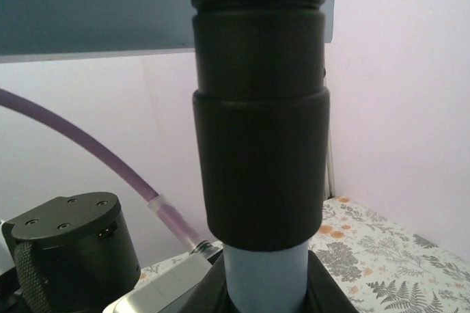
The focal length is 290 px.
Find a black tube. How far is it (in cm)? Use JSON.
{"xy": [261, 96], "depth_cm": 5.4}
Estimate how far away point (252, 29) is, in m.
0.050
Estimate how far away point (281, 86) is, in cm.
5.4
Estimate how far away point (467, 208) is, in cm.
53.5
